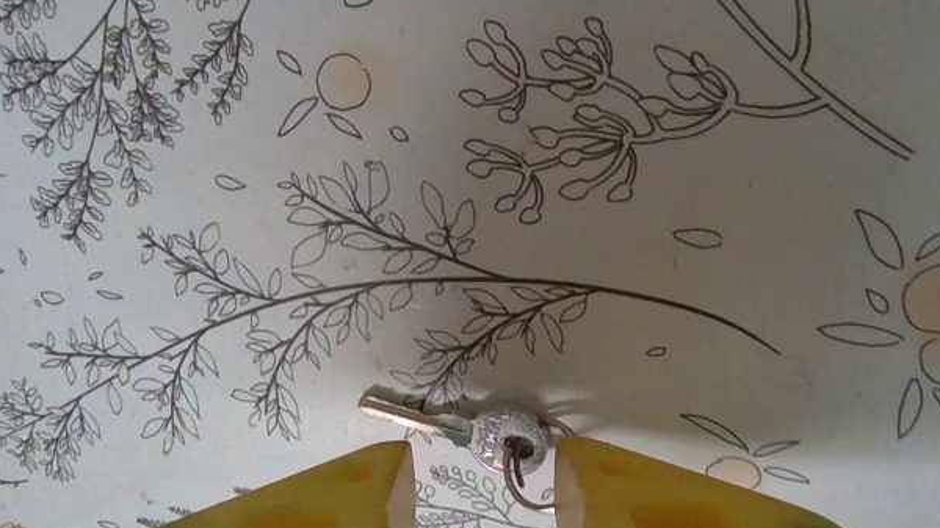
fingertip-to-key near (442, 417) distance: 0.018 meters
